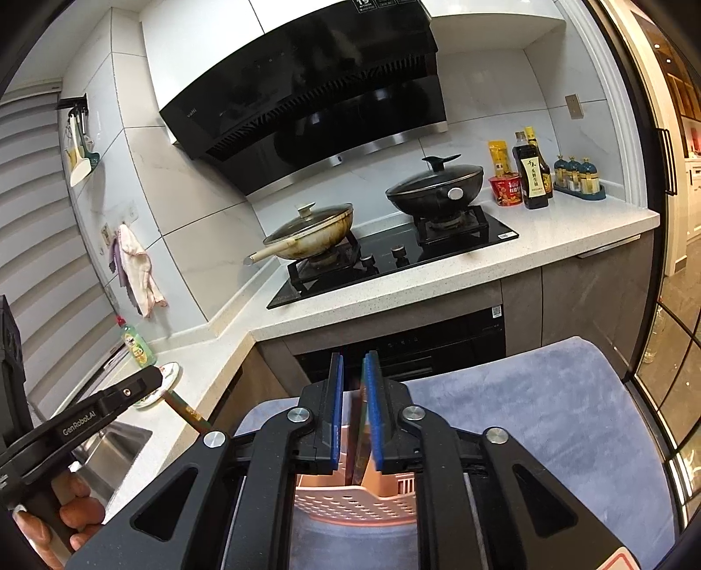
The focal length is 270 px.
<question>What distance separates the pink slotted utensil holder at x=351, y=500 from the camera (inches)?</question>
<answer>7.5 in</answer>
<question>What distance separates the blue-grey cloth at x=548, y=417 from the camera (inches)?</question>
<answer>10.3 in</answer>
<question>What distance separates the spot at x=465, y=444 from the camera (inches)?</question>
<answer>2.7 in</answer>
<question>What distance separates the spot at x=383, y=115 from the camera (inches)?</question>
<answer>32.4 in</answer>
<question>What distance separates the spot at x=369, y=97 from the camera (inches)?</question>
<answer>30.0 in</answer>
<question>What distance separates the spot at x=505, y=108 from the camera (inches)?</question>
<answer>31.8 in</answer>
